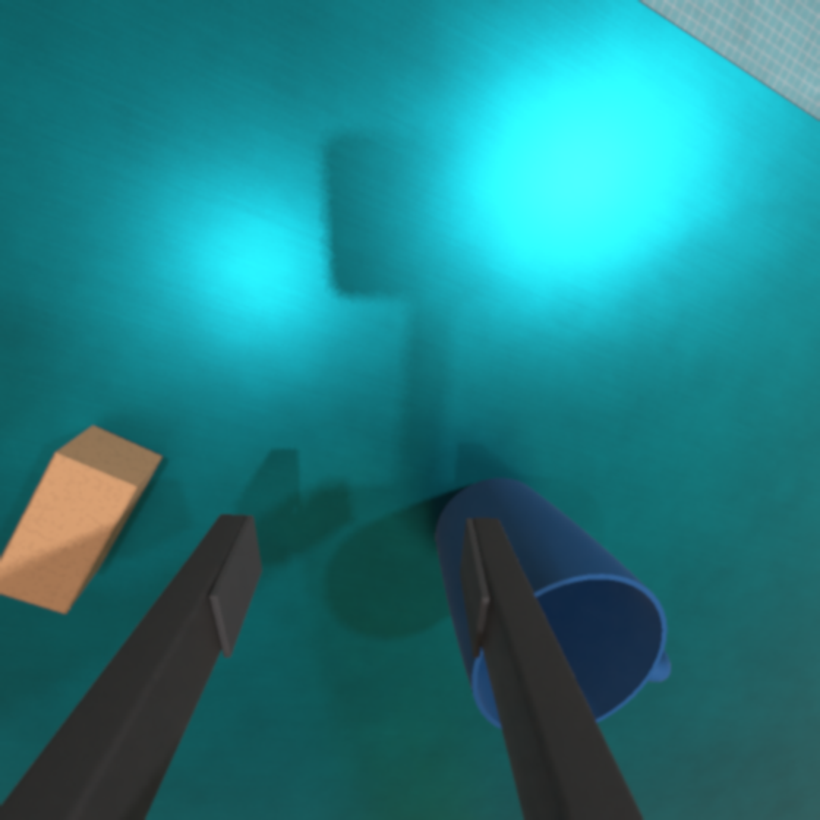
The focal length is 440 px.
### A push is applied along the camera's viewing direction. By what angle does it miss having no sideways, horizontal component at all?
approximately 22°

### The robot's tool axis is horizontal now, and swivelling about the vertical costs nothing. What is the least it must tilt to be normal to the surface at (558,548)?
approximately 3°

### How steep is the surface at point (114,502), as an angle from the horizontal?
approximately 2°

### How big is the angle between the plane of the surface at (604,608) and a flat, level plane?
approximately 86°

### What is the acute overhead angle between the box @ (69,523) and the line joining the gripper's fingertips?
approximately 58°

